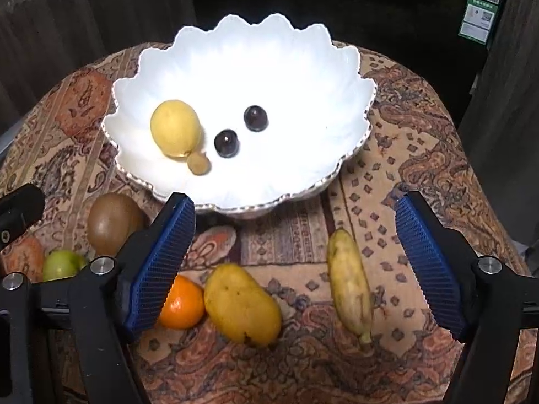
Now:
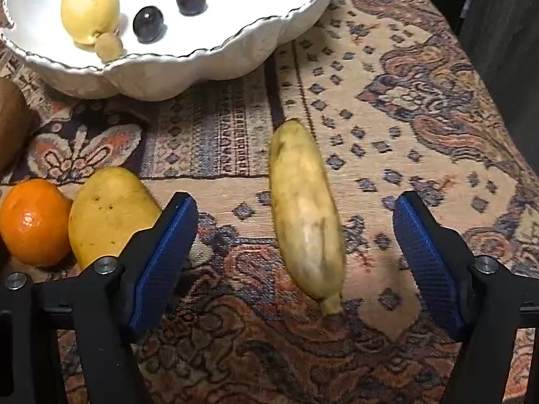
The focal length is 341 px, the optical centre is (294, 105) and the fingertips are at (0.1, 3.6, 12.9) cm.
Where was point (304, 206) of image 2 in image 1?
[351, 287]
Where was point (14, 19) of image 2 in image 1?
[116, 143]
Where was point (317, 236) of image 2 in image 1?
[358, 303]
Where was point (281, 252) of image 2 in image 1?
[336, 310]
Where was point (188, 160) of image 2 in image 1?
[272, 253]
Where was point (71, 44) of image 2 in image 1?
[163, 156]
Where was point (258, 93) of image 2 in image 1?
[315, 202]
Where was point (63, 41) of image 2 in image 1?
[156, 154]
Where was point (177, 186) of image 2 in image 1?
[268, 271]
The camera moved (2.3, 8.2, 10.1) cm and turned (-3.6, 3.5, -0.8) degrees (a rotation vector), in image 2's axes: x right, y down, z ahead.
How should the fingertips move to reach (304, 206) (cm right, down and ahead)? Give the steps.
Same point in image 1: (351, 287)
Lens distortion: too large to triangulate
Depth ≈ 14.4 cm
Right of the camera = (x − centre x) × depth / focal length = (304 − 294) × 14.4 / 341 = 0.4 cm
Down from the camera = (y − centre y) × depth / focal length = (206 − 105) × 14.4 / 341 = 4.3 cm
From the fingertips = (right, down, depth) − fingertips = (0.4, 4.3, 14.4) − (0.1, 3.6, 12.9) = (0.3, 0.7, 1.5) cm
Is that point where the fingertips would close? maybe
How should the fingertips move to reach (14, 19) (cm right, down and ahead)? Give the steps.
Same point in image 1: (116, 143)
Lens distortion: too large to triangulate
Depth ≈ 19.0 cm
Right of the camera ≈ -21.6 cm
Down from the camera ≈ -6.6 cm
From the fingertips = (right, down, depth) − fingertips = (-21.6, -6.6, 19.0) − (0.1, 3.6, 12.9) = (-21.7, -10.2, 6.1) cm
Is that point where the fingertips would close? no
